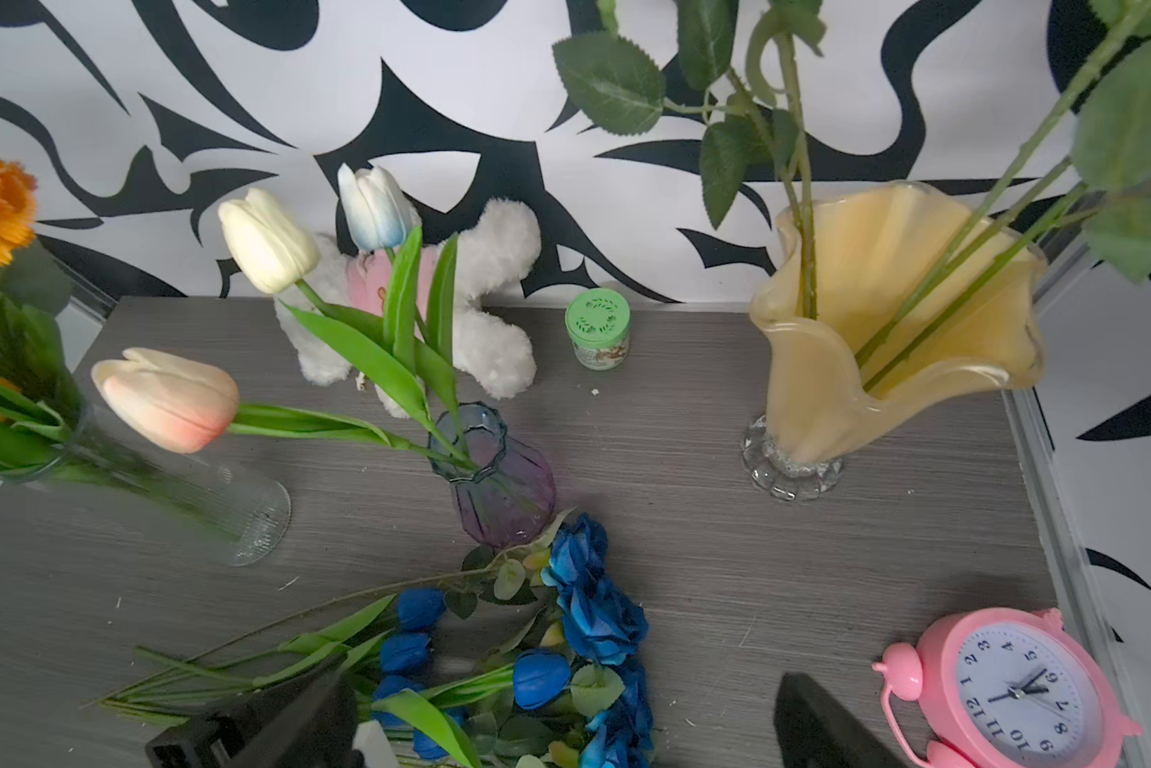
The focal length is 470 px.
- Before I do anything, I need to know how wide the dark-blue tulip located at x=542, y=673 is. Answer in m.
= 0.039
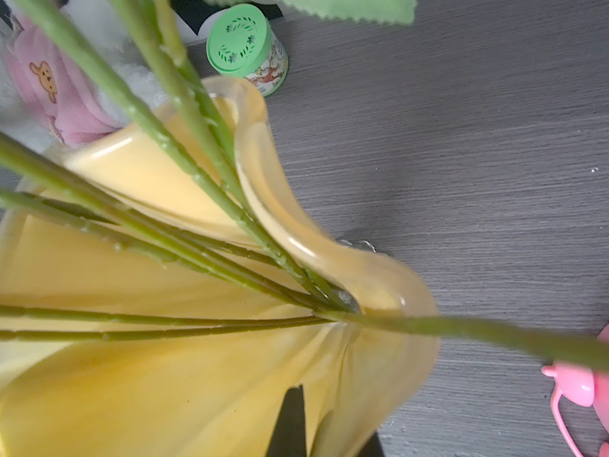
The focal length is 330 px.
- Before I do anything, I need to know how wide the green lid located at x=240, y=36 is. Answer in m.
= 0.067
